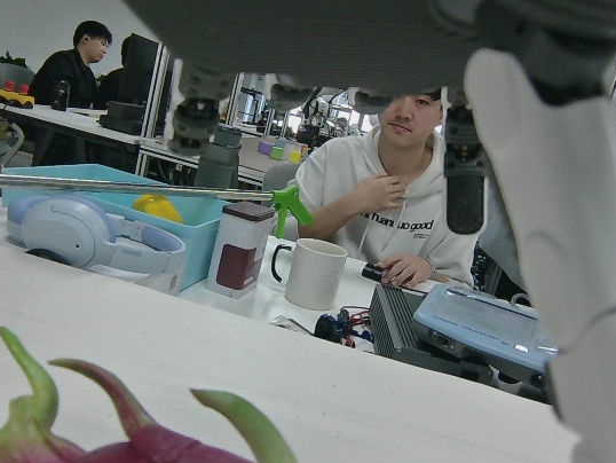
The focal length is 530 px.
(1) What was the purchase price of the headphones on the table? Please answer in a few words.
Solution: The photo cannot show that.
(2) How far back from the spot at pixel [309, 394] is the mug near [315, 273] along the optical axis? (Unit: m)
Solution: roughly 0.40 metres
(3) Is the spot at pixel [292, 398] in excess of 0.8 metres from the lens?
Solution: no
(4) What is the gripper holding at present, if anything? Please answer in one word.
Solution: Nothing
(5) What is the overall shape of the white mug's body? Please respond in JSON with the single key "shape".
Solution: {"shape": "cylindrical"}
